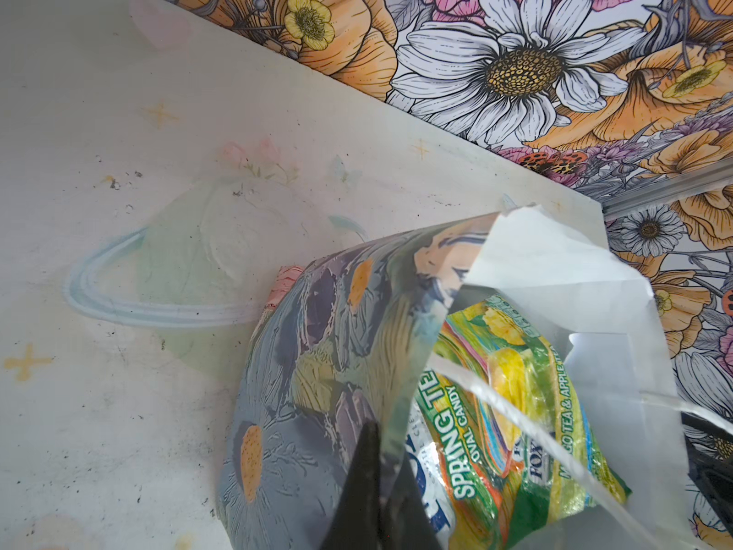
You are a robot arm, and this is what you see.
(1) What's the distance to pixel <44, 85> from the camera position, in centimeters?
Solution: 26.5 centimeters or so.
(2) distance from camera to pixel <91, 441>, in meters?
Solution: The camera is 0.242 meters from pixel <91, 441>.
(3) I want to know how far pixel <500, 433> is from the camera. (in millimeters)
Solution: Pixel <500, 433> sits about 167 millimeters away.
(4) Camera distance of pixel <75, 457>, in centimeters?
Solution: Roughly 23.7 centimeters.
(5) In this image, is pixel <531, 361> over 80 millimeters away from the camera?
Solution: Yes
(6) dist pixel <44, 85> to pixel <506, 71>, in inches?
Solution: 19.5 inches or so.
